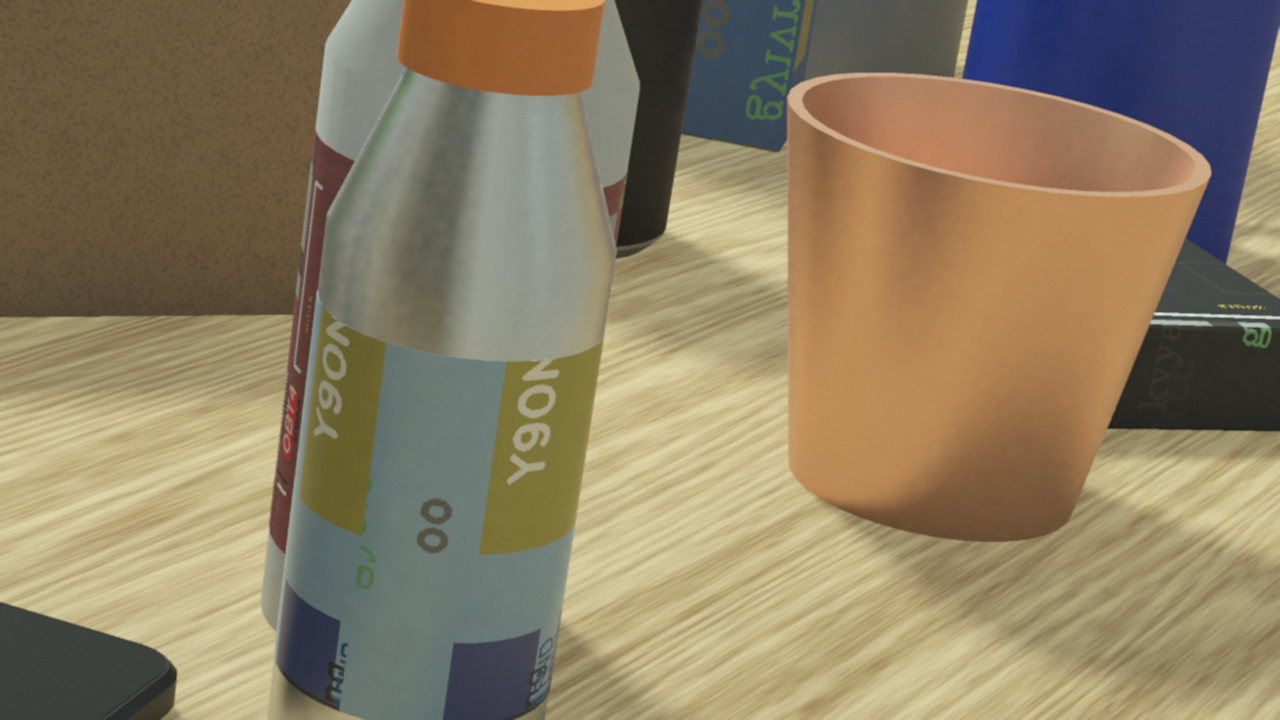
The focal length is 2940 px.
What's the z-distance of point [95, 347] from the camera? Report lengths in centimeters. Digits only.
64.0
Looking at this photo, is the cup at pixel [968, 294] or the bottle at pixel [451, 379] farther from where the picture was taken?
cup
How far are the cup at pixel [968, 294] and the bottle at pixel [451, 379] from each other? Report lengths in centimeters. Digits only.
17.2
